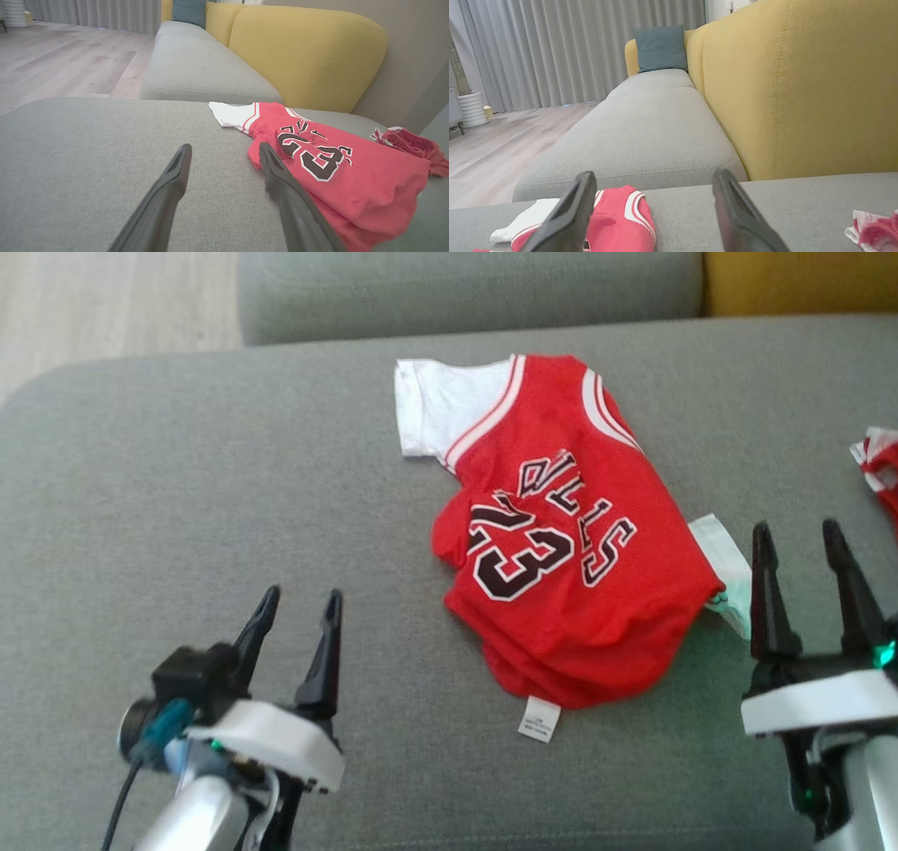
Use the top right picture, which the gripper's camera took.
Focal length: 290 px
Q1. Estimate depth: point <725, 180>.
(A) 0.100 m
(B) 0.048 m
(C) 0.023 m
(D) 0.208 m
A1. (A)

Q2. The jersey near <621, 251> is less than 0.2 m from camera, true?
(A) Yes
(B) No
A2. (B)

Q3. Going by depth from the camera, is point <500, 39> the nearer one relative to point <489, 238>?
(A) No
(B) Yes
A3. (A)

Q4. Tell me the distance from the viewpoint to point <822, 103>.
(A) 0.537 m
(B) 1.174 m
A4. (A)

Q5. Checking: how far is point <552, 95> from my camera right now?
(A) 8.264 m
(B) 3.833 m
A5. (B)

Q6. What distance is there between the jersey near <621, 251> and point <552, 95>?
(A) 3.951 m
(B) 1.809 m
A6. (A)

